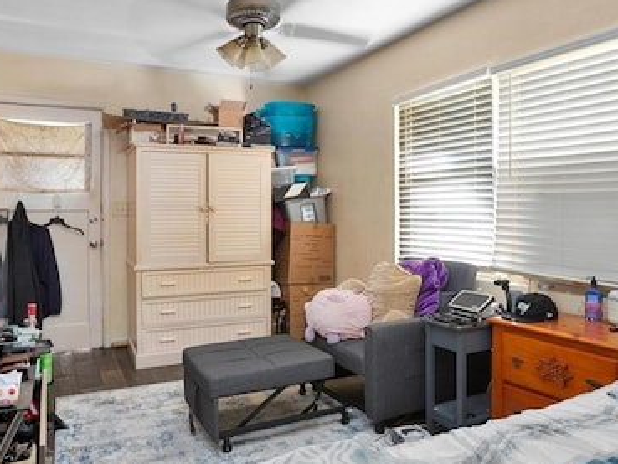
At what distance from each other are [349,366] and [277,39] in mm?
2453

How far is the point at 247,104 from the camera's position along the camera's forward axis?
5030 millimetres

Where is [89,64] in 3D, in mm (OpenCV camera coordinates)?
(-1964, -1499, 4285)

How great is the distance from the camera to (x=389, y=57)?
3.88 m

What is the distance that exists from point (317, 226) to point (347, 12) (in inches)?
79.8

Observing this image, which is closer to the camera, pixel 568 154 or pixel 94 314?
pixel 568 154

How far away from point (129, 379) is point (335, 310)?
170 cm

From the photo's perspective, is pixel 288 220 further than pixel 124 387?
Yes

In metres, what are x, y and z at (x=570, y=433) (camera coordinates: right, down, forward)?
(0.70, 0.54, 1.35)

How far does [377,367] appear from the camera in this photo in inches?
107

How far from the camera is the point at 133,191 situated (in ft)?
13.7

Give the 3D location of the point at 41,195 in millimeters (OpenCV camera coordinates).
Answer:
(-2316, -322, 4168)

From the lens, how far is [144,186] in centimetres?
399

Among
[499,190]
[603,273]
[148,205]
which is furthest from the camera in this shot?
[148,205]

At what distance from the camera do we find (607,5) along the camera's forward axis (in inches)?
93.8

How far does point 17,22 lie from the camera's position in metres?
3.36

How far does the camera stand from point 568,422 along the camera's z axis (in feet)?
4.63

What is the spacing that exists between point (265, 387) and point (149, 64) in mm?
3237

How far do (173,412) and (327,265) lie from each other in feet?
6.96

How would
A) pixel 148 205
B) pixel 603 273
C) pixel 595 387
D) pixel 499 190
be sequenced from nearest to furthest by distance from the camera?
pixel 595 387 → pixel 603 273 → pixel 499 190 → pixel 148 205

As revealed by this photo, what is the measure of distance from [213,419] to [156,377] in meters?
1.39

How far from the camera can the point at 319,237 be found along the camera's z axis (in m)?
4.69

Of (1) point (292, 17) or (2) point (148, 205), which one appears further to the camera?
(2) point (148, 205)
